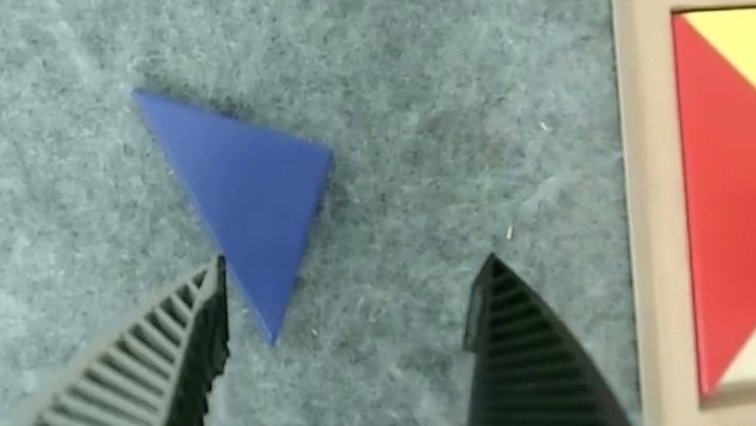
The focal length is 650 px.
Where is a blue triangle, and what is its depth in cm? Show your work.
Pixel: (246, 192)
Edge pixels: (203, 218), (327, 148)
Size in pixels = √((327 − 203)² + (218 − 148)²) = 142 px
Physical size ≈ 3.3 cm
Depth = focal length × physical size / size in pixels = 650 × 3.3 / 142 = 15.1 cm
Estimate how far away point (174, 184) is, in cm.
15.7
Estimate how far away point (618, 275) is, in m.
0.172
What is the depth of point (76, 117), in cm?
15.5
